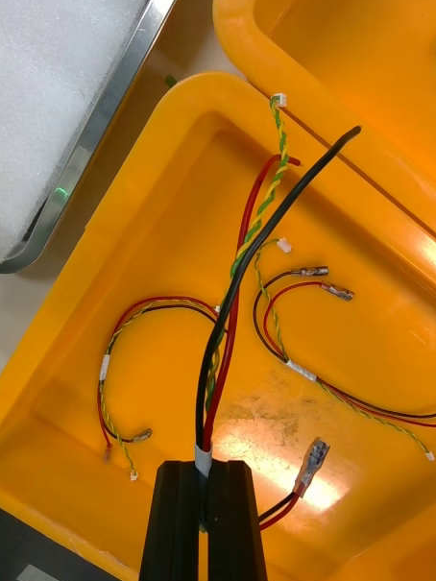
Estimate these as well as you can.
**What is the range offset of point x=20, y=35 behind point x=163, y=106? Tell me briefly.**
4.7 centimetres, approximately.

**Camera distance of point x=31, y=85? Tell me briefly.**
Roughly 21.0 centimetres from the viewpoint.

**Need depth of point x=333, y=59 from the camera. Tell me briefly.**
About 19.8 centimetres.

**I need to know: is point x=399, y=490 over 10 centimetres from the camera? Answer yes or no.**
yes

**Work out how far point x=339, y=53 is from the camera's viewpoint. Tell me briefly.**
Estimated at 19.7 centimetres.

**I'm wondering how far point x=163, y=106 is from point x=333, y=59. Answer in a sentence.**
The distance is about 10.5 centimetres.

**How far does point x=47, y=77 lie from the point of view of this shot? Tell me briefly.**
About 20.7 centimetres.

